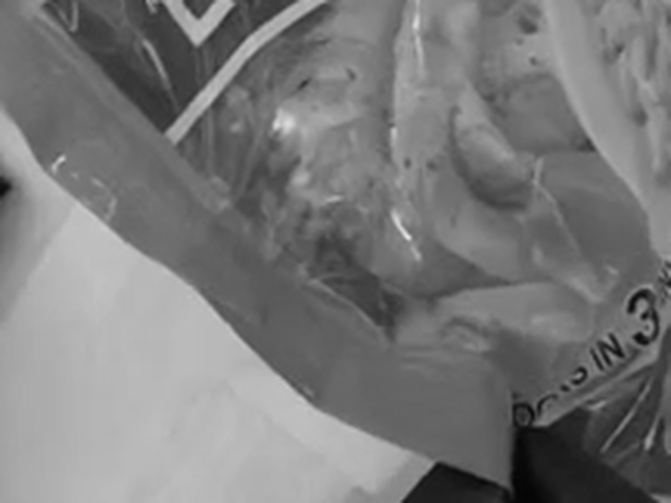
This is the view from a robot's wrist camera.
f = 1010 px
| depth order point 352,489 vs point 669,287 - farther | point 352,489 |
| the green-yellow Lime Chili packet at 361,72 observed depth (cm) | 10 |
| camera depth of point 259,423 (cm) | 23 |
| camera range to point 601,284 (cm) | 11 |
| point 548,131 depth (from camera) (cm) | 10 |
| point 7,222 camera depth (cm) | 23 |
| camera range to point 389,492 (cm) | 23 |
